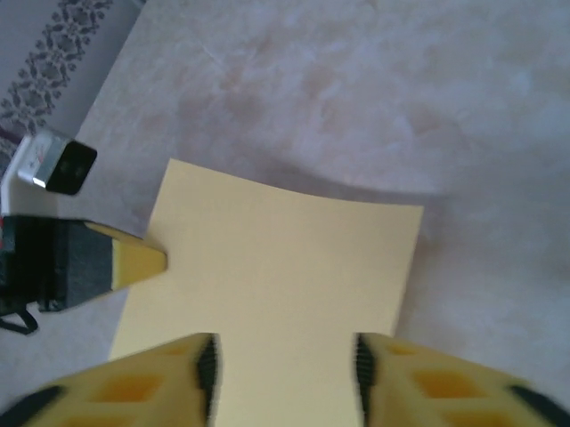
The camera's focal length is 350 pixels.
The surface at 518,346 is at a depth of 196 mm.
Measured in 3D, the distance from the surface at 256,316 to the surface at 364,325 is 70 mm.
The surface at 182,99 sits 479 mm from the camera.
